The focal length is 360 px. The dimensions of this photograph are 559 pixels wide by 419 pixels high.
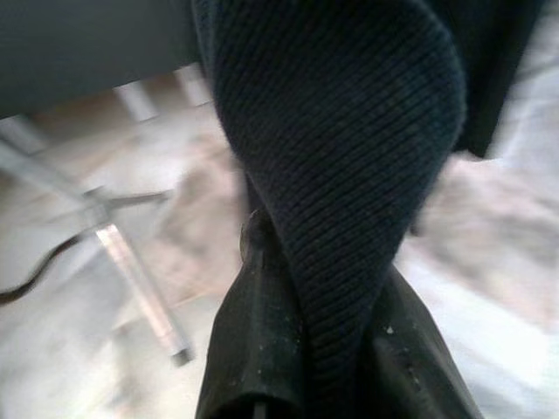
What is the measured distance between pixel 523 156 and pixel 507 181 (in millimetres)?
87

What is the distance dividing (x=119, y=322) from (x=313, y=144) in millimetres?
885

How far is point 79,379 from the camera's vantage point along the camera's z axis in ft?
2.502

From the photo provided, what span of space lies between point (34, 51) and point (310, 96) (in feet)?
3.371

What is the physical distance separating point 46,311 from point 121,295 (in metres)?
0.191

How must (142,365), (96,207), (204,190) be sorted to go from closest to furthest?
(96,207), (142,365), (204,190)

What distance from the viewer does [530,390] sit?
63.6cm

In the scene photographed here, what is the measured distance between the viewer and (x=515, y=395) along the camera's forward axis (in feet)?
2.079

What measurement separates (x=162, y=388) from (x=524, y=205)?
90.0cm

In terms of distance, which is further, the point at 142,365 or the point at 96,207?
the point at 142,365

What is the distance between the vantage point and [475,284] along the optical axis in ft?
2.477

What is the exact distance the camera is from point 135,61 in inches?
35.36

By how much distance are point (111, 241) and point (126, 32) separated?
52.8 centimetres

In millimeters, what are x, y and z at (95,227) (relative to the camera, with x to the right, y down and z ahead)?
(-312, 30, 587)

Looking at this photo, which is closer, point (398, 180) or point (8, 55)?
point (398, 180)

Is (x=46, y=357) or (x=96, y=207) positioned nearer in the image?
(x=96, y=207)

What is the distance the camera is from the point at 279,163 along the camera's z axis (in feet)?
0.194

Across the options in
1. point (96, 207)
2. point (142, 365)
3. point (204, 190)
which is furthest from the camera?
point (204, 190)

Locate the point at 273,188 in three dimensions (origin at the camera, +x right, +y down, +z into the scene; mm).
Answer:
(-1, -4, 60)

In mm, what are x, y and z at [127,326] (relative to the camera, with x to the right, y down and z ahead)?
(-352, 268, 801)

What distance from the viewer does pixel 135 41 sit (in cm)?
85.4

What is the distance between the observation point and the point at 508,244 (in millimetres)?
782

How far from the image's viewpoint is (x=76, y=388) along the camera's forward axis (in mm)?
755
